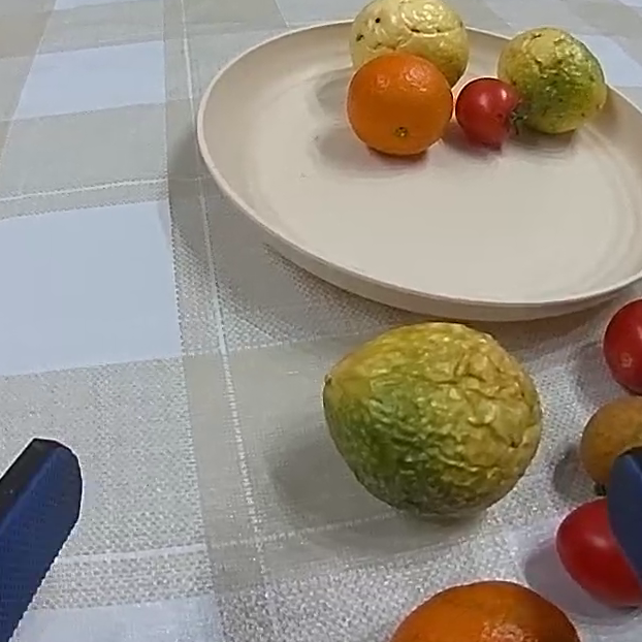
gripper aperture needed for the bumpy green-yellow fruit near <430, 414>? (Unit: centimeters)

around 4.4 cm

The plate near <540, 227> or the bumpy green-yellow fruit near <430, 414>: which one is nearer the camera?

the bumpy green-yellow fruit

